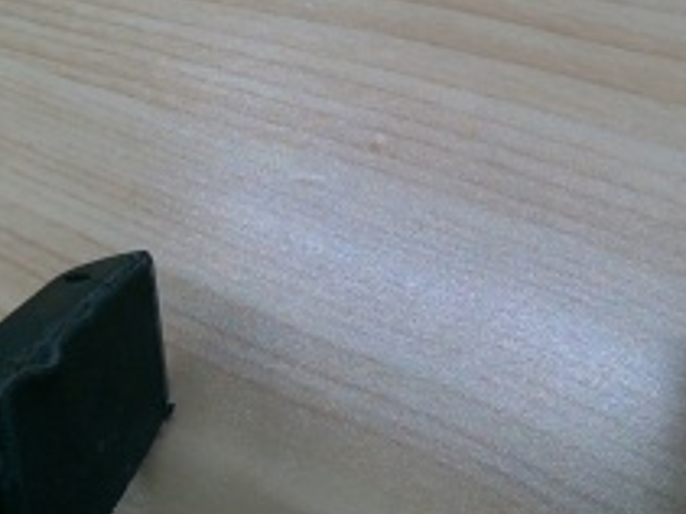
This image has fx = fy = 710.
[request] Give me the depth of the spot at column 651, row 352.
[a] 0.21 m [b] 0.10 m [c] 0.05 m [d] 0.02 m
[reply] b
[request] The spot at column 277, row 313 is how far from the camera?
[a] 0.23 m [b] 0.16 m [c] 0.11 m
[reply] c
[request] Estimate how far the spot at column 495, row 82 lies from the spot at column 375, row 284 in the physical scene.
[a] 0.13 m [b] 0.03 m [c] 0.08 m [d] 0.05 m
[reply] d
[request] So how far away from us is the spot at column 333, row 245 in this picture?
[a] 0.17 m [b] 0.11 m
[reply] b
